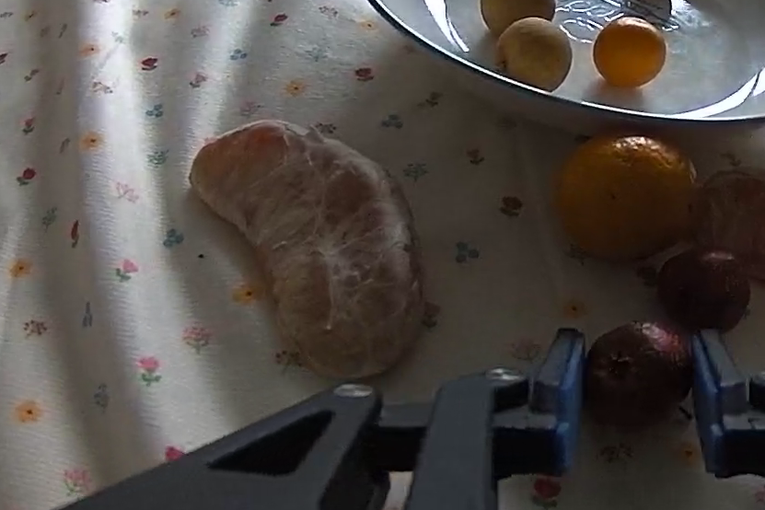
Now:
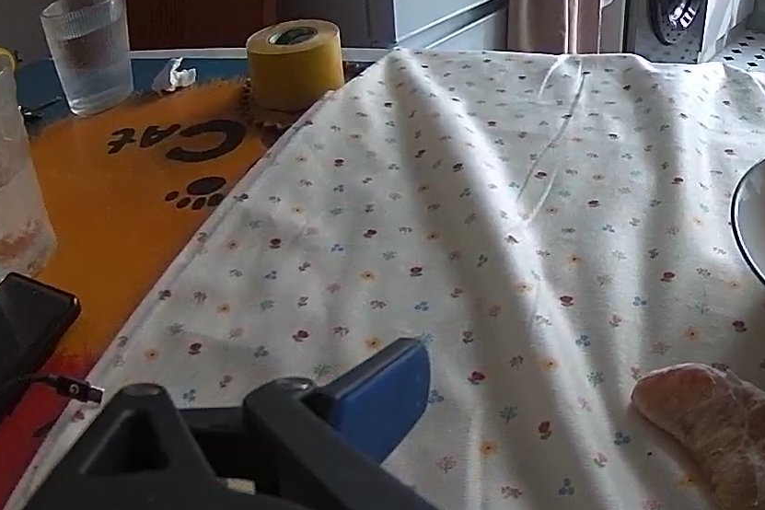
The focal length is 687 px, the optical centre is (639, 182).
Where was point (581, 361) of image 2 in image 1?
[142, 136]
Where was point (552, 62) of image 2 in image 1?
out of view
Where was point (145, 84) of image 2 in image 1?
out of view
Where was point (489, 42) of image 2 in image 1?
out of view
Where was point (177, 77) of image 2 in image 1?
out of view
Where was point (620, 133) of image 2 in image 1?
out of view
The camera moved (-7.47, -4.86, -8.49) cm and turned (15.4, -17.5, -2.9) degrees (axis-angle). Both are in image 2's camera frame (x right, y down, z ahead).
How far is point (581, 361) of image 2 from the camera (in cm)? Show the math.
Same point in image 1: (142, 136)
Lens distortion: too large to triangulate
Depth ≈ 30.6 cm
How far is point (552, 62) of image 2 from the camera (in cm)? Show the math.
Same point in image 1: out of view, so can't triangulate
Depth ≈ 60.3 cm
